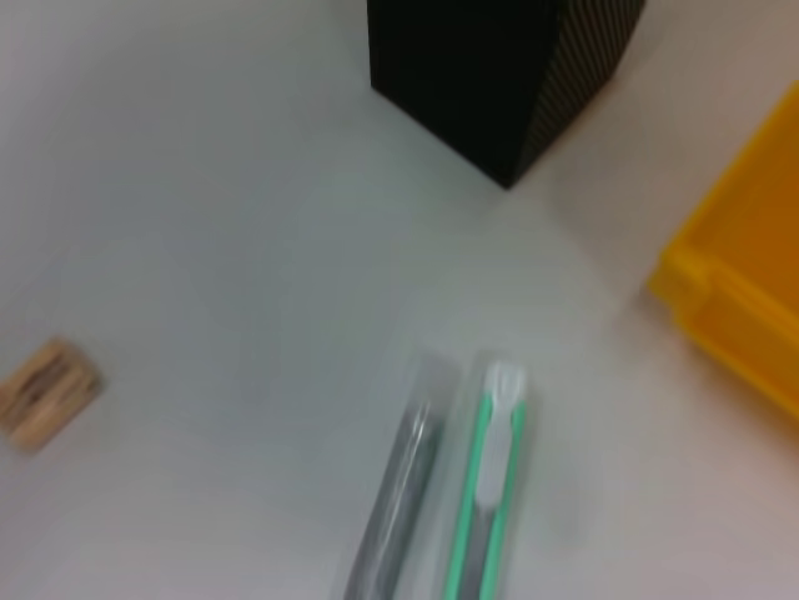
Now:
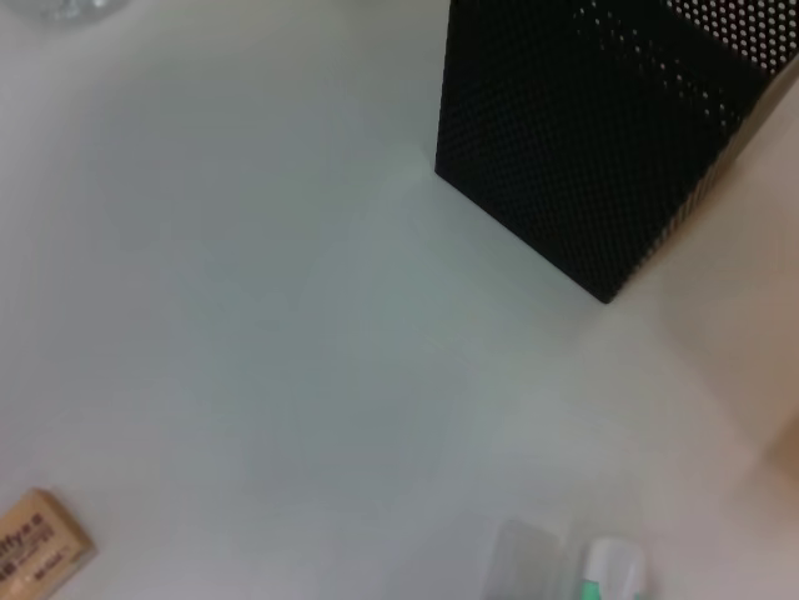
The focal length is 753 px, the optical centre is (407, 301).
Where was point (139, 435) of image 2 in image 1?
[134, 298]
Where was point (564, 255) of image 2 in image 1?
[473, 150]
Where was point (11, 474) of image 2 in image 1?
[34, 329]
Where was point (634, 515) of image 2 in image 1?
[524, 348]
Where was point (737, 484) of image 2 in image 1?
[605, 323]
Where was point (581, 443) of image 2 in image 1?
[485, 296]
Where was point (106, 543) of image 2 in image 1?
[112, 377]
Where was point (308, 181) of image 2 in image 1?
[266, 96]
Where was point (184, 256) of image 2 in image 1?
[165, 159]
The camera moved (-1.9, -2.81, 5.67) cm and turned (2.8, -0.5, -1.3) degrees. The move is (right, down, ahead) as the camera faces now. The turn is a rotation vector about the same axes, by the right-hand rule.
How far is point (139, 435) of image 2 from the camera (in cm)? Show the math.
In image 1: (134, 298)
Lens distortion: small
Without the rotation = (134, 298) rotated by (-2.8, 0.5, 1.3) degrees = (141, 329)
Shift in y = 329 − 435 = -106 px
Pixels from centre = 329 − 301 = 28 px
Depth = (focal length × move down − pixels from centre × move ahead) / shift = (753 × (-2.81) − 28 × 5.67) / (-106) = (-2115.93 − 158.76) / (-106) = -2274.69 / (-106) = 21.5 cm
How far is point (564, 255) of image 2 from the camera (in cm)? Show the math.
In image 1: (473, 150)
Lens distortion: small
Without the rotation = (473, 150) rotated by (-2.8, 0.5, 1.3) degrees = (482, 189)
Shift in x = 482 − 564 = -82 px
Pixels from centre = 482 − 407 = 75 px
Depth = (focal length × move right − pixels from centre × move ahead) / shift = (753 × (-1.9) − 75 × 5.67) / (-82) = (-1430.7 − 425.25) / (-82) = -1855.95 / (-82) = 22.6 cm
